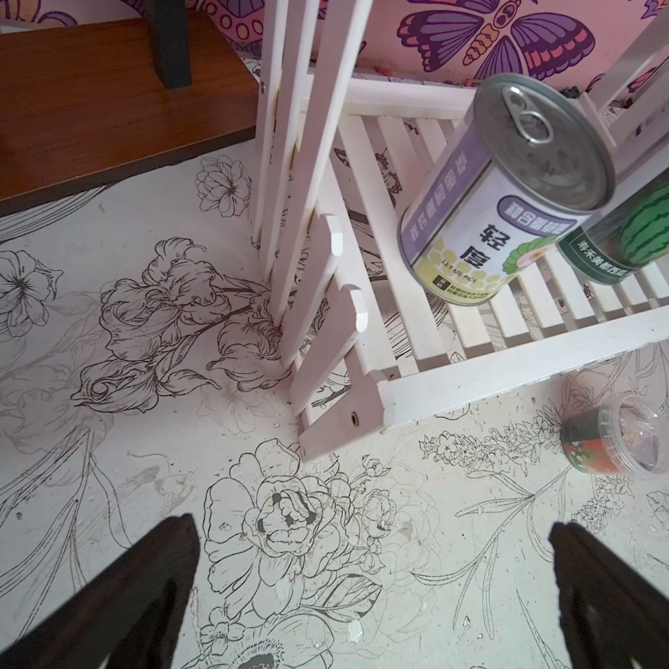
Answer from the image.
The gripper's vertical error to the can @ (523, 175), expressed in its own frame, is 7.1 centimeters up.
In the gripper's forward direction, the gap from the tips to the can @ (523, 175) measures 10.0 centimeters.
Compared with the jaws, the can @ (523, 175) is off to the right.
